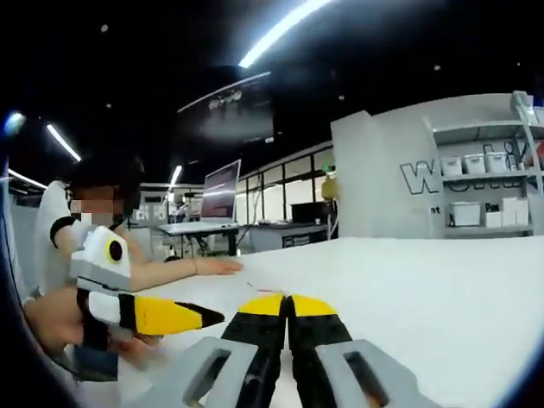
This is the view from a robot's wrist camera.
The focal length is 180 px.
(1) Please report the distance between the lens and pixel (258, 78). In centimeters, please.
Solution: about 65.9 cm
(2) Along the viewing direction, how far away is pixel (275, 233)? In centimeters, please.
Solution: about 238.2 cm
(3) Looking at this photo, what's the depth of pixel (430, 194)? In centimeters, please.
Solution: about 245.2 cm
